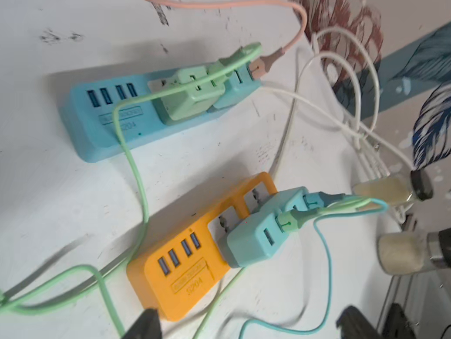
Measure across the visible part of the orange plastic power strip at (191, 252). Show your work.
Real size ≈ 16.0 cm
Endpoints: (142, 303), (269, 175)
Size in pixels = sqrt((269 - 142)^2 + (303 - 175)^2) = 180 px
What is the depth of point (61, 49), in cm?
23.8
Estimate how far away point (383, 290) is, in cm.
46.2
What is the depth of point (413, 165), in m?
0.58
